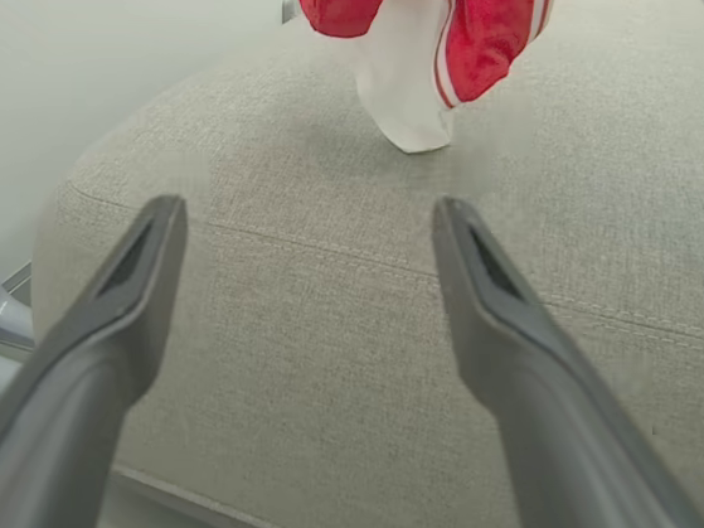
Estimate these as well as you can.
Input: For this image, determine the depth of the surface at column 670, row 329. Give it in centimetres.
Output: 30.5
Input: Straight-line distance, the surface at column 670, row 32 to the surface at column 51, row 255 in centimetres?
Output: 55.5
Input: Which is farther from the spot the photo was taken from, the surface at column 296, row 512 or the seat at column 617, row 228?
Output: surface at column 296, row 512
